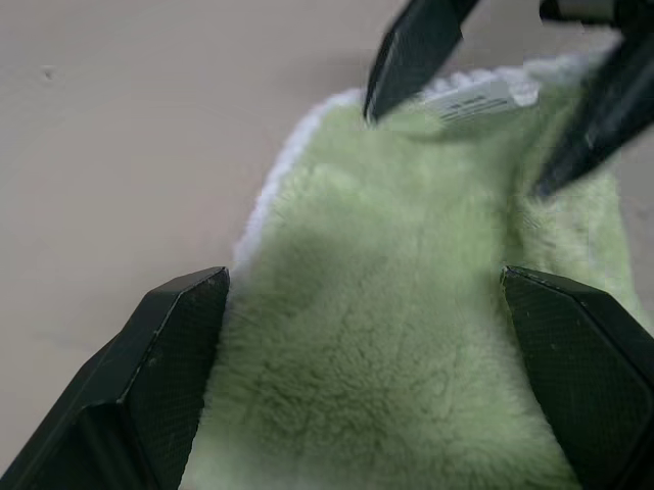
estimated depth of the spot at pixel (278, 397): 80 mm
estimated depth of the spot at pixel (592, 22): 116 mm
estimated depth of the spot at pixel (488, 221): 113 mm
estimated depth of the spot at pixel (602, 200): 115 mm
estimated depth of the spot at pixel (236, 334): 88 mm
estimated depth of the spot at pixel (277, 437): 77 mm
